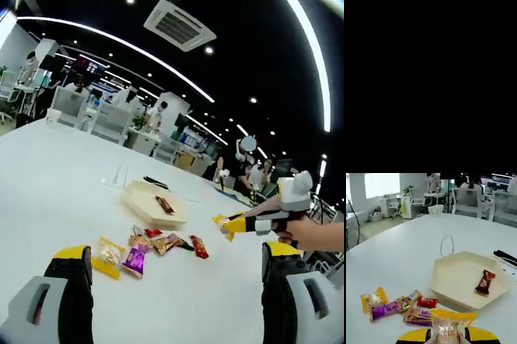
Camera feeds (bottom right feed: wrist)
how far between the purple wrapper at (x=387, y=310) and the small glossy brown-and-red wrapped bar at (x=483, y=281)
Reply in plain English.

~24.3 centimetres

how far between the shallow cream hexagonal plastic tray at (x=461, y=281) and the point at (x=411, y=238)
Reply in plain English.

~36.7 centimetres

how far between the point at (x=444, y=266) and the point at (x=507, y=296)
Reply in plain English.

~20.2 centimetres

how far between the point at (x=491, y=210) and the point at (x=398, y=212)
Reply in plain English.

~342.7 centimetres

